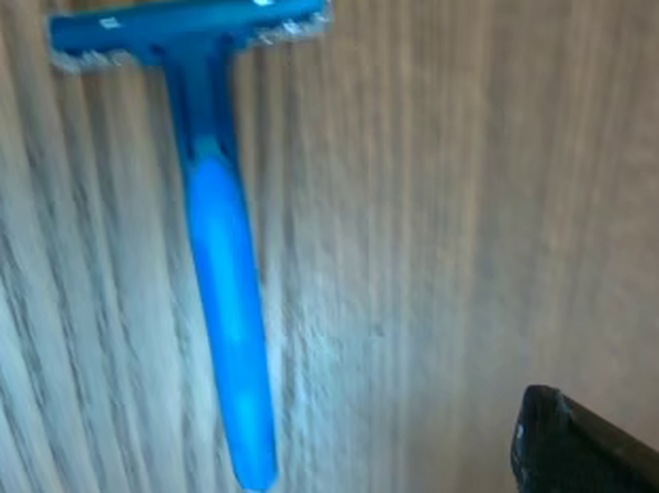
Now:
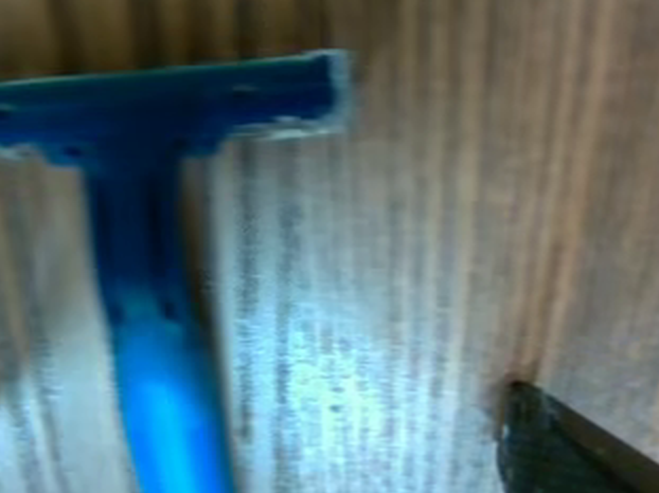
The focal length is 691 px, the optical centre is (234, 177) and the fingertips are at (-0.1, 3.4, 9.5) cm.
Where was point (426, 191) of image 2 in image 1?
[380, 75]
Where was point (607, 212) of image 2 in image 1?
[501, 82]
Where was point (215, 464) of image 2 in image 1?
[251, 270]
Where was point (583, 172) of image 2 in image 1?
[481, 55]
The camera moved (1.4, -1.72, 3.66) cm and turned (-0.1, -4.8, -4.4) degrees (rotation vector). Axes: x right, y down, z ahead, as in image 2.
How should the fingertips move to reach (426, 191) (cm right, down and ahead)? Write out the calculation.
Match in image 1: (380, 75)
Lens distortion: small
Corrected for the turn = (380, 75) rotated by (0.1, 4.8, 4.4) degrees = (449, 86)
Disparity in y = 86 − 191 = -105 px
Pixels from centre = 86 − 177 = -91 px
Depth = (focal length × move down − pixels from centre × move ahead) / disparity = (691 × (-1.72) − (-91) × 3.66) / (-105) = (-1188.52 − (-333.06)) / (-105) = -855.46 / (-105) = 8.1 cm
Right of the camera = (x − centre x) × depth / focal length = (426 − 234) × 8.1 / 691 = 2.3 cm
Down from the camera = (y − centre y) × depth / focal length = (191 − 177) × 8.1 / 691 = 0.2 cm
From the fingertips = (right, down, depth) − fingertips = (2.3, 0.2, 8.1) − (-0.1, 3.4, 9.5) = (2.4, -3.2, -1.4) cm
Between the fingers? no
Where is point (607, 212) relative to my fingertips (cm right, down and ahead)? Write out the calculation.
Match in image 1: (501, 82)
Lens distortion: small
Corrected for the turn = (501, 82) rotated by (0.1, 4.8, 4.4) degrees = (577, 101)
Disparity in y = 101 − 212 = -111 px
Pixels from centre = 101 − 177 = -76 px
Depth = (focal length × move down − pixels from centre × move ahead) / disparity = (691 × (-1.72) − (-76) × 3.66) / (-111) = (-1188.52 − (-278.16)) / (-111) = -910.36 / (-111) = 8.2 cm
Right of the camera = (x − centre x) × depth / focal length = (607 − 234) × 8.2 / 691 = 4.4 cm
Down from the camera = (y − centre y) × depth / focal length = (212 − 177) × 8.2 / 691 = 0.4 cm
From the fingertips = (right, down, depth) − fingertips = (4.4, 0.4, 8.2) − (-0.1, 3.4, 9.5) = (4.5, -3.0, -1.3) cm
Between the fingers? no
